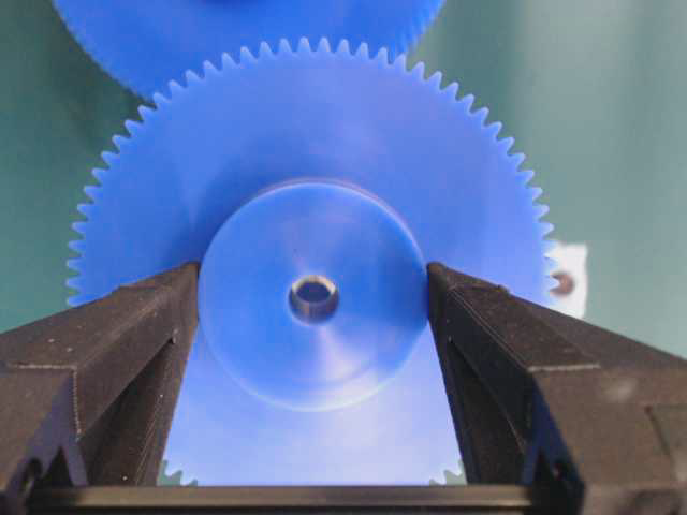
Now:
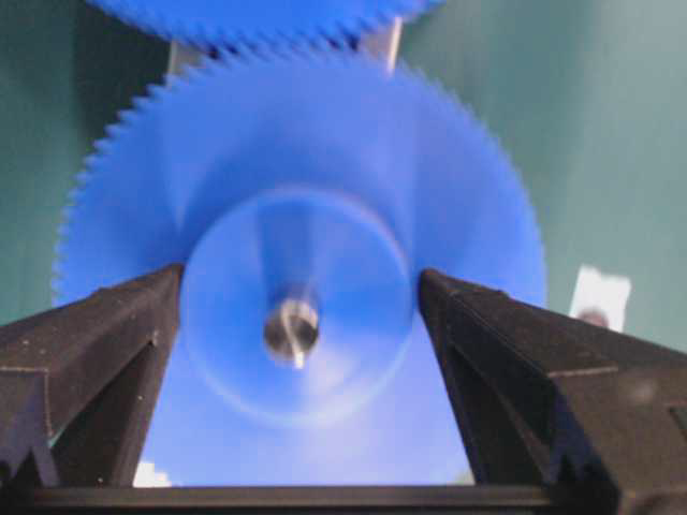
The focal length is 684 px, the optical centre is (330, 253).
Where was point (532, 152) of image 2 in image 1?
hidden
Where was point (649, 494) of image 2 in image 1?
on the gripper
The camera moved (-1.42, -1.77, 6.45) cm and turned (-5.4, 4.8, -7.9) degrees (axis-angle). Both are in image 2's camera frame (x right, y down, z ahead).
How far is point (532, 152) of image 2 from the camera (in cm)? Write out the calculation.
In image 1: hidden, so can't triangulate
Depth ≈ 21.0 cm
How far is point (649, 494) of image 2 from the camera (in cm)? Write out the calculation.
In image 1: it moves with the camera, so can't triangulate
Depth ≈ 7.0 cm
